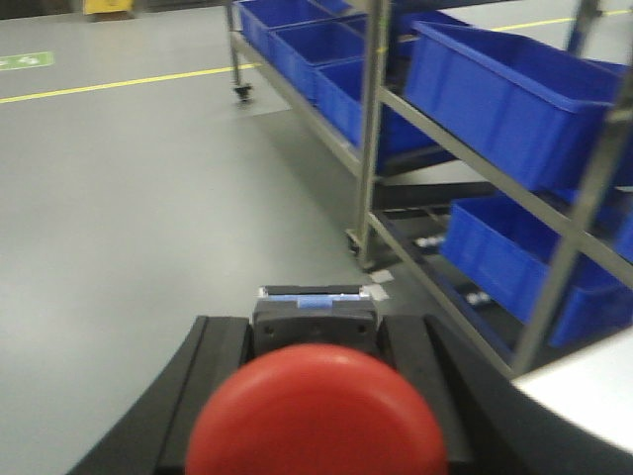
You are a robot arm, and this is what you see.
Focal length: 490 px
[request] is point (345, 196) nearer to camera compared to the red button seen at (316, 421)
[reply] no
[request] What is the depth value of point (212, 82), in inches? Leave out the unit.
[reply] 117.6
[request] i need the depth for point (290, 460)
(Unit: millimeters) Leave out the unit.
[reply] 73
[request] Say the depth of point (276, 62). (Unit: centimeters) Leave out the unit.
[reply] 211.3
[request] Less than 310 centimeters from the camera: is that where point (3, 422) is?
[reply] yes
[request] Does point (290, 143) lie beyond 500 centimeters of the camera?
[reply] no
